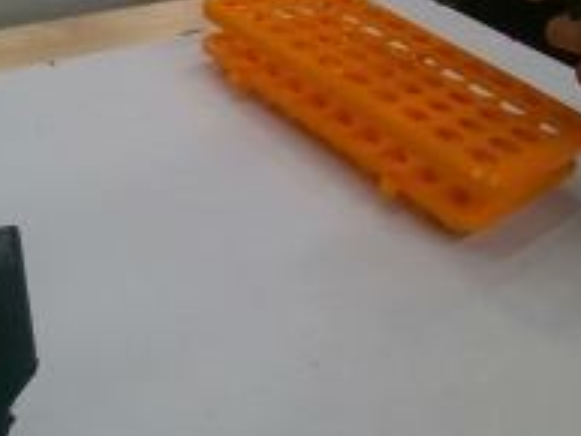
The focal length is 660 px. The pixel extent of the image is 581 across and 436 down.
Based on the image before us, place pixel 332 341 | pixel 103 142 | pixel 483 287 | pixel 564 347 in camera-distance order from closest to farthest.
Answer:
pixel 332 341 → pixel 564 347 → pixel 483 287 → pixel 103 142

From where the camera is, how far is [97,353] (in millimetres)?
259

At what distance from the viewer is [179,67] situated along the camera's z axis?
460 mm

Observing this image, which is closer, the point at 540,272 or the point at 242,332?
the point at 242,332

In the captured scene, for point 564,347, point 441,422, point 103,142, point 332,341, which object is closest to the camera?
point 441,422

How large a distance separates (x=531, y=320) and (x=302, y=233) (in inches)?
4.77

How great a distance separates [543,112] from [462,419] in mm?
209

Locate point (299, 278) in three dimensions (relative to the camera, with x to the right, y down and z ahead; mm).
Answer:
(4, 29, 314)

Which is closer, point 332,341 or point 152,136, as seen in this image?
point 332,341

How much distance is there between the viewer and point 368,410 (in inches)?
10.24

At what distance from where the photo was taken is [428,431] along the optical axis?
0.257 metres

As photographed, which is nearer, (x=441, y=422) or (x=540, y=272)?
(x=441, y=422)

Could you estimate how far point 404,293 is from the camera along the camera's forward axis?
0.318 meters

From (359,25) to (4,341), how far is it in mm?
403

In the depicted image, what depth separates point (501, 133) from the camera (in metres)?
0.361

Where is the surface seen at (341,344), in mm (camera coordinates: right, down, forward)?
(22, 55, 285)

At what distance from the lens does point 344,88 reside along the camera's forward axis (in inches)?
14.62

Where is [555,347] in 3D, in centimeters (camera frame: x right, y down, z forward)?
(12.5, 6.1, 30.7)

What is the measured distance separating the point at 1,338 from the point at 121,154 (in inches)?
11.76

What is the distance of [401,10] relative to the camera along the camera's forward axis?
61.7 cm

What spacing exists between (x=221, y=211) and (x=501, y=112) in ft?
0.567

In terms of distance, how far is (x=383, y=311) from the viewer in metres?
0.307

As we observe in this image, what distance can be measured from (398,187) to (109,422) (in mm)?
199
